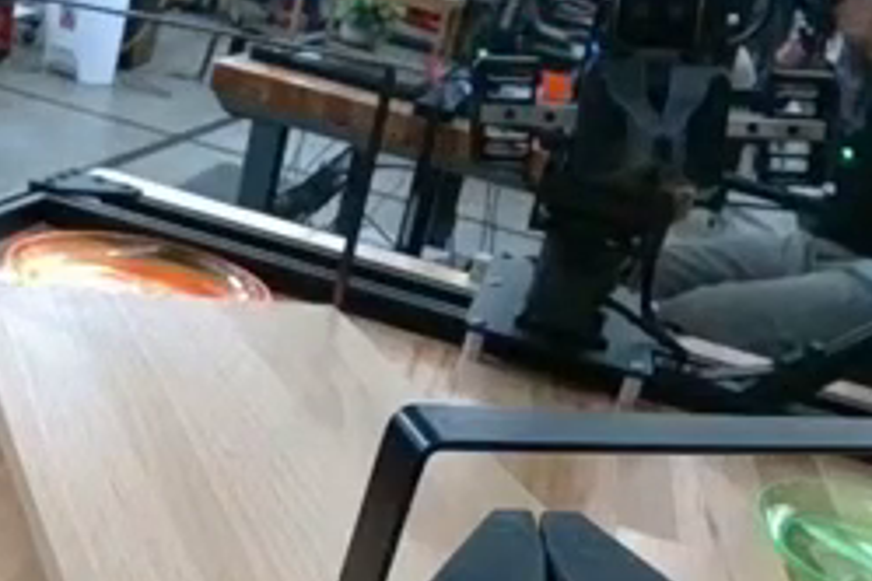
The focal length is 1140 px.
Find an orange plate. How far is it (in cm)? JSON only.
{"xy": [75, 257], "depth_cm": 72.3}
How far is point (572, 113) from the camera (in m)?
0.60
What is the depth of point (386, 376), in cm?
55.9
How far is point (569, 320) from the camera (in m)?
0.74
